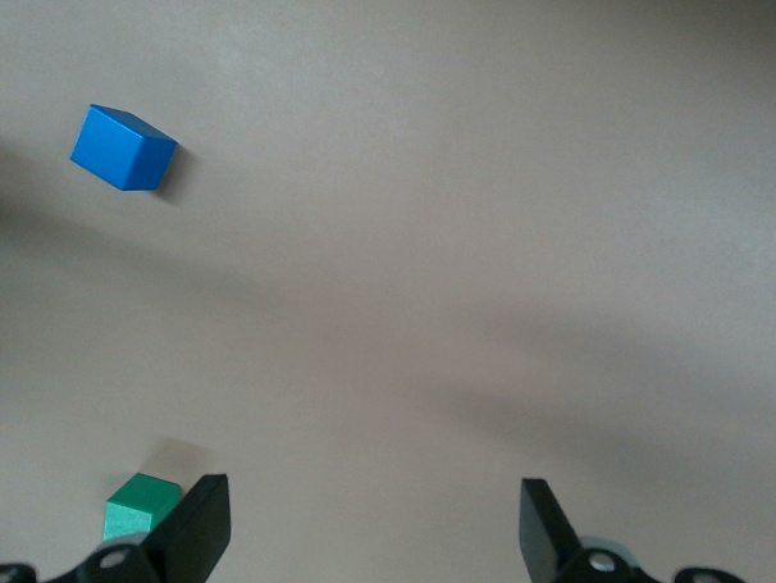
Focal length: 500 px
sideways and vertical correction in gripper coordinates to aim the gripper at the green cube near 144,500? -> Aligning the claw with the green cube near 144,500 in the tool frame takes 26 cm to the left and 17 cm down.
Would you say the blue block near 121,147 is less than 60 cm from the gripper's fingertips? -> Yes.
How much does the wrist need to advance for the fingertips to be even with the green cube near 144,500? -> 31 cm forward.
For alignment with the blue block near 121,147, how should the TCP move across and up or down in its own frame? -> It's 22 cm to the left and 16 cm up in the gripper's frame.
